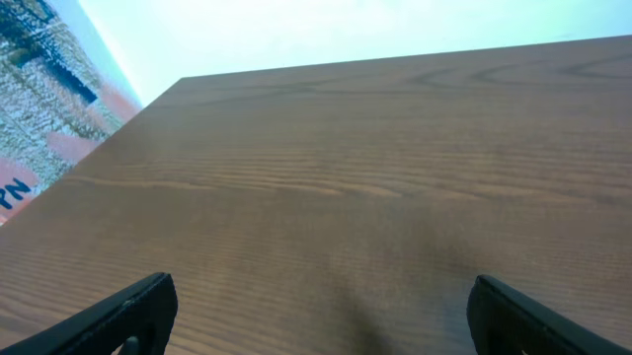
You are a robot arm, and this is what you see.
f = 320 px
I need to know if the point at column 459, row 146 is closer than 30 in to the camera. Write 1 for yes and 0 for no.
1
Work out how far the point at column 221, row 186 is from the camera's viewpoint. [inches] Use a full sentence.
The range from the camera to the point at column 221, row 186 is 15.3 in.
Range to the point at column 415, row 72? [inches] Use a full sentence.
From the lens, the point at column 415, row 72 is about 20.0 in away.
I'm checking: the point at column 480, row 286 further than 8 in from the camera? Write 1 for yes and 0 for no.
0
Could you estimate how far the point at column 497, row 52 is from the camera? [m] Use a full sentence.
From where the picture was taken, the point at column 497, row 52 is about 0.503 m away.
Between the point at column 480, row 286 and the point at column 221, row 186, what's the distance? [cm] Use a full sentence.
As the crow flies, the point at column 480, row 286 to the point at column 221, row 186 is 34.0 cm.
